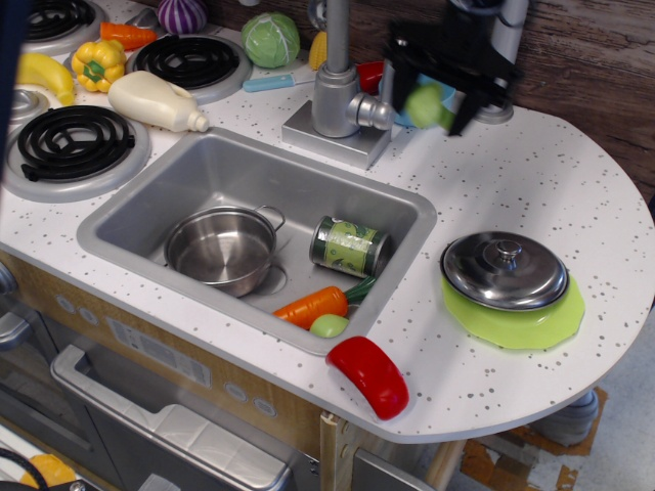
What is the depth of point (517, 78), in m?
0.43
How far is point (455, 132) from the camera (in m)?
0.47
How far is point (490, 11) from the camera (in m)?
0.39
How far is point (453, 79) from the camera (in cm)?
45.0
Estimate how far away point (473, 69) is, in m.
0.43
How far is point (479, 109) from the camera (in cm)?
44.8
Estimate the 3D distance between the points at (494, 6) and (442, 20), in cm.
3.6
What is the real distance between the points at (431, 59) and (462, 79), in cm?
2.7
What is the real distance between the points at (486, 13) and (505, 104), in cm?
7.6
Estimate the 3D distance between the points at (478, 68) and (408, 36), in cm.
5.4
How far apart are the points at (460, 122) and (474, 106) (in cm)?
2.0
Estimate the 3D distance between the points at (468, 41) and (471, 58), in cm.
1.4
